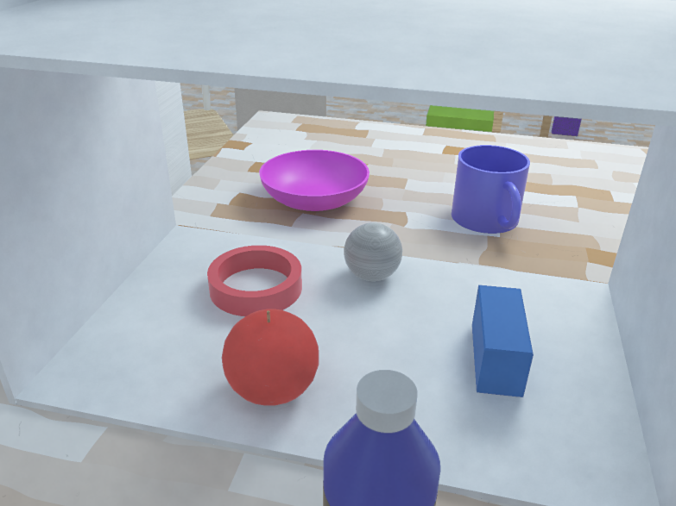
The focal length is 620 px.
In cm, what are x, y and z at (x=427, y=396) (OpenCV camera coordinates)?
(7.6, 12.2, 52.6)

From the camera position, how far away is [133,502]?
17.52 inches

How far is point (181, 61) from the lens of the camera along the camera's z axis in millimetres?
342

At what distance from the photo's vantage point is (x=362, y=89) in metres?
0.311

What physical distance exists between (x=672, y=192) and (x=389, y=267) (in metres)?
0.267

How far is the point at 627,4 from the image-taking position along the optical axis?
500 millimetres

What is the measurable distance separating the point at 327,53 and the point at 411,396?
0.200 metres

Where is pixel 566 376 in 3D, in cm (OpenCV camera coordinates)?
(20.3, 11.0, 54.9)

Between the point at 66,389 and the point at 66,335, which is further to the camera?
the point at 66,335

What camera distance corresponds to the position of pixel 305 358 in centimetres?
48.5

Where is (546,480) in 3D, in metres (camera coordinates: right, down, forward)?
(0.154, 0.168, 0.455)

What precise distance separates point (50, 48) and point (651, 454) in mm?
500

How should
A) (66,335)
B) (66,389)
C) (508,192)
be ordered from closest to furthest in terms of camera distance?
(66,389)
(66,335)
(508,192)

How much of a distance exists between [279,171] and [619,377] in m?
0.512

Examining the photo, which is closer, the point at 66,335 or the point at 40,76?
the point at 40,76

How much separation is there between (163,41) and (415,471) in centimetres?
28.8

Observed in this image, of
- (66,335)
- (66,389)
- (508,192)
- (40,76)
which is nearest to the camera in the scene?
(40,76)

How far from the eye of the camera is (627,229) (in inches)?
24.52

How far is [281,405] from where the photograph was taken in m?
0.515

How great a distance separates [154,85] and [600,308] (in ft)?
1.730

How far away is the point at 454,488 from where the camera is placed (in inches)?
17.75

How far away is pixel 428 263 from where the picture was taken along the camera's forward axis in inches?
27.60

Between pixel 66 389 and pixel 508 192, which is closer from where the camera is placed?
pixel 66 389
